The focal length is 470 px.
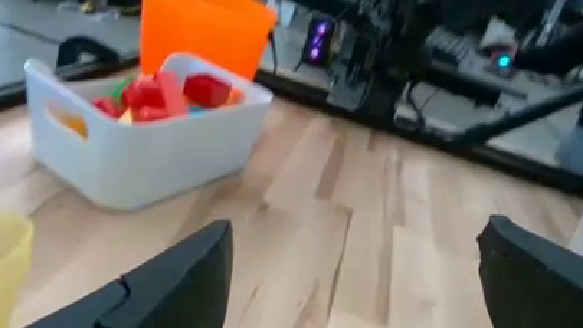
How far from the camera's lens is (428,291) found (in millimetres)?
390

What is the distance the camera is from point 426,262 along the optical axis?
1.413 ft

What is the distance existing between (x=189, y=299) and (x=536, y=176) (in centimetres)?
74.6

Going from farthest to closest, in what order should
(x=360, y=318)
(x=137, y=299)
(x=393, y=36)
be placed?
(x=393, y=36), (x=360, y=318), (x=137, y=299)

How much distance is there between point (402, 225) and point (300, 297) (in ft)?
0.585

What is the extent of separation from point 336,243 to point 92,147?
0.216 metres

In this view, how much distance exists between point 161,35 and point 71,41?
0.151 metres

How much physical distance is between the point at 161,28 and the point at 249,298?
1.207ft

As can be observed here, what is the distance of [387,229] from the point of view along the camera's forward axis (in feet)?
1.524

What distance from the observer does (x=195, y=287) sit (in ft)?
0.268

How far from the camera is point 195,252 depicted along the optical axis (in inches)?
3.45

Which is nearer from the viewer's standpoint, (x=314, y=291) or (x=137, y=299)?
(x=137, y=299)

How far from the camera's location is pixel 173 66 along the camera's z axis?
52.8cm

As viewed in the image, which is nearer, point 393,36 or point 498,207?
point 498,207

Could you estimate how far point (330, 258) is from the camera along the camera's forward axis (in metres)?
0.396

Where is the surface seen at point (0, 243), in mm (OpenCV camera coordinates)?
(-145, 40, 239)

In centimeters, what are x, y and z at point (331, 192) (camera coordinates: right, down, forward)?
(4.4, 3.0, 50.7)

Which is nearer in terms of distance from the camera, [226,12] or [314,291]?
[314,291]

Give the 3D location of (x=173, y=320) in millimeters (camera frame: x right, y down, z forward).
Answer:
(-18, 24, 73)

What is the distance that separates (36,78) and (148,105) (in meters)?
0.086

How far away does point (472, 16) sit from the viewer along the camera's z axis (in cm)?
49.4

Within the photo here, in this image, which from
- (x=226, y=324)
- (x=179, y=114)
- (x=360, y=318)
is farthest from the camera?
(x=179, y=114)

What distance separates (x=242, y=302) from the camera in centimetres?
32.3
